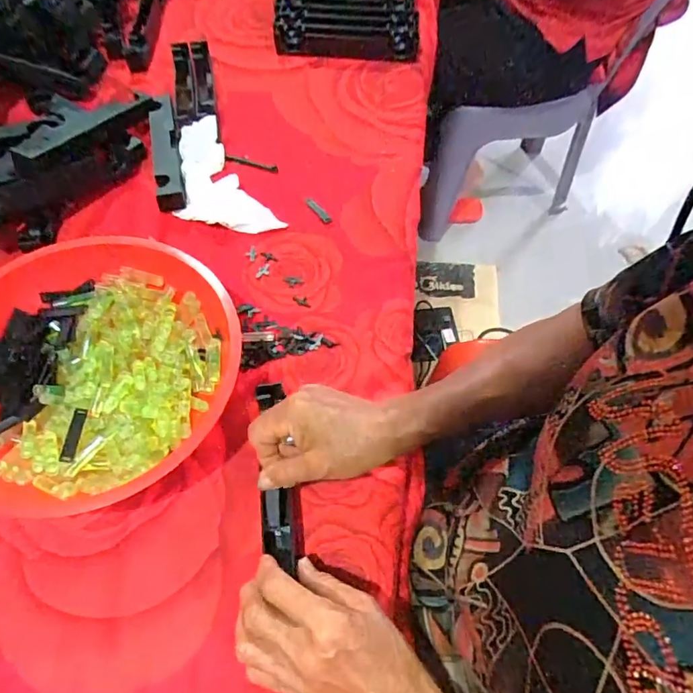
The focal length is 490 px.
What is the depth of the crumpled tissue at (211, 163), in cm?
54.7
